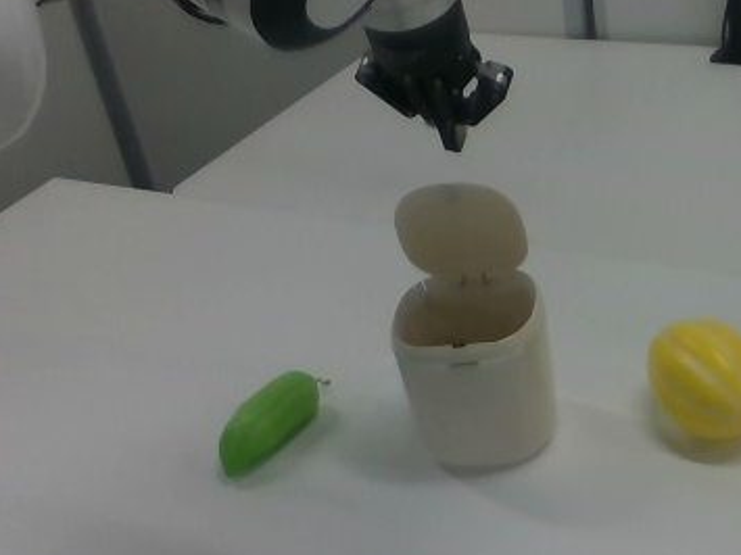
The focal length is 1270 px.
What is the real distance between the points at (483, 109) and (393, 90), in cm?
7.6
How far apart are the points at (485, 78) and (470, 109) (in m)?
0.037
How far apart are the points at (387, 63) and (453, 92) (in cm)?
7.0
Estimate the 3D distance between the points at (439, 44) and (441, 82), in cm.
5.1
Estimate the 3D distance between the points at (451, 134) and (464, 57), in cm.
10.2
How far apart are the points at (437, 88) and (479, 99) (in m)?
0.035
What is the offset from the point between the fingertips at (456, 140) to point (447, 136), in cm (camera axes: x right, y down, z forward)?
-0.5, -0.1, -2.0
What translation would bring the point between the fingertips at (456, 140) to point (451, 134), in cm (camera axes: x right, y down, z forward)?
-0.1, -0.1, -2.7
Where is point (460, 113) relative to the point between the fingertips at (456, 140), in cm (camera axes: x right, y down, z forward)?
0.7, -1.5, -4.9
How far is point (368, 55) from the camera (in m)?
1.008
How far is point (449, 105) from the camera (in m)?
0.997
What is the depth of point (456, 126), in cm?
103.8
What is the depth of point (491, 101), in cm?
98.6
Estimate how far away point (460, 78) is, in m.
0.972
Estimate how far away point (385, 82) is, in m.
1.010
